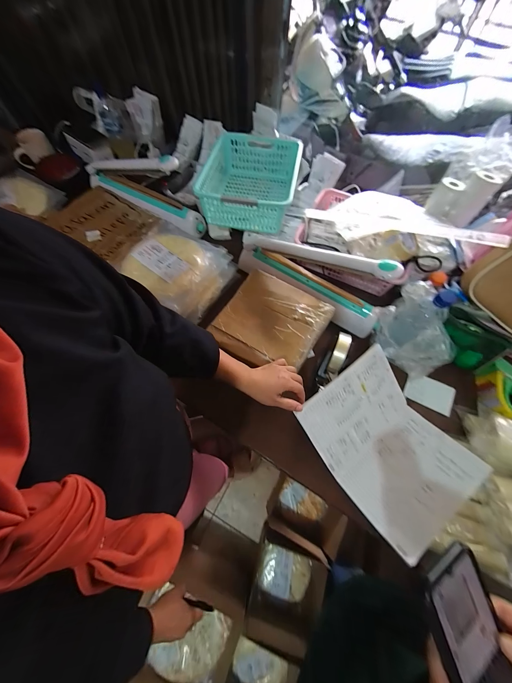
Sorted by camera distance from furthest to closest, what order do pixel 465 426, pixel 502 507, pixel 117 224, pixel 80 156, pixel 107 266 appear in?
pixel 80 156
pixel 117 224
pixel 465 426
pixel 502 507
pixel 107 266

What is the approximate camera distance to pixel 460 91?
148.6 centimetres

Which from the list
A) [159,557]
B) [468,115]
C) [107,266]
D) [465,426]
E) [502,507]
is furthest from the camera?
[468,115]

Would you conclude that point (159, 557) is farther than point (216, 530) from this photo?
No

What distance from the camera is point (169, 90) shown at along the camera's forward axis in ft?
3.260

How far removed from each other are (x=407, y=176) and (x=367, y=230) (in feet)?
3.173

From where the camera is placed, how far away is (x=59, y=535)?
0.129 m

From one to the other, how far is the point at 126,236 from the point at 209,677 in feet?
4.649

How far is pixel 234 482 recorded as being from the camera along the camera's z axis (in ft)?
3.938

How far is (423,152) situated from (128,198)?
57.59 inches

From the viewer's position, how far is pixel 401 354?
57.0 centimetres

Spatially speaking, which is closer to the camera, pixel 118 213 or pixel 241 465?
pixel 118 213

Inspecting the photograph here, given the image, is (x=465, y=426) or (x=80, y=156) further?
(x=80, y=156)

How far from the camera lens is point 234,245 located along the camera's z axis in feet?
2.588

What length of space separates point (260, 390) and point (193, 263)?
0.371 m

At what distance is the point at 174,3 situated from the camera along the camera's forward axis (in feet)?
2.558

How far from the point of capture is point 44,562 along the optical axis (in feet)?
0.409

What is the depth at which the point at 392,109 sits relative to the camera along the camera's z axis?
48.73 inches

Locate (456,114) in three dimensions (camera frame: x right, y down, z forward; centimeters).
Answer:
(108.2, -122.5, 133.7)

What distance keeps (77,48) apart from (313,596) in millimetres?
2522

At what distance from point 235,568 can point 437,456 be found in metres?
0.842

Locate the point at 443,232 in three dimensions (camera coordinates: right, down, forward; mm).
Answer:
(403, -235, 532)

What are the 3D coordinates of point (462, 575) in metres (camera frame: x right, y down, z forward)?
(0.217, 0.246, 0.261)
